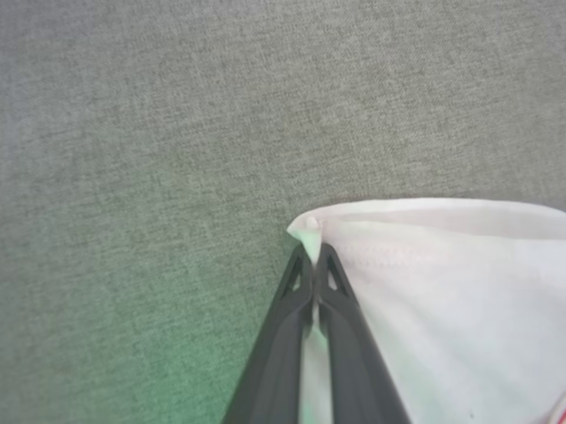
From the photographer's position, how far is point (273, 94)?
115 mm

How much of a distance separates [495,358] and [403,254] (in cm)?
5.4

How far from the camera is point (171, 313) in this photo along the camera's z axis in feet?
0.371

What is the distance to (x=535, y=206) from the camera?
0.108 metres

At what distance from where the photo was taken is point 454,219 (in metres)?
0.107

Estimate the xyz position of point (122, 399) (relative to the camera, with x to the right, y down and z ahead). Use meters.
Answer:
(-0.059, 0.069, 0.113)

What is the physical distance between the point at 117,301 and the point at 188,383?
40 millimetres

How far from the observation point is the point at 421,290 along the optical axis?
0.330 feet

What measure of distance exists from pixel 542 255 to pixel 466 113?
0.066 meters

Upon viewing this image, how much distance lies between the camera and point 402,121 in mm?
114

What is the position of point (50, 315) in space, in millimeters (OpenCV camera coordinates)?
(-85, 38, 114)

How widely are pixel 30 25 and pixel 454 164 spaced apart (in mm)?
180

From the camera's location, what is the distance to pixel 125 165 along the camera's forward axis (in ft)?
0.376

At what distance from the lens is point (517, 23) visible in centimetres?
11.8

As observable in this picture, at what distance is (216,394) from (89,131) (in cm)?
11.0

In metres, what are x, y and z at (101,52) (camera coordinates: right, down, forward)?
(-0.070, -0.062, 0.117)

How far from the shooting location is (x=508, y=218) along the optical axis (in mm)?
106

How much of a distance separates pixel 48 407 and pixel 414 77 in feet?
0.632
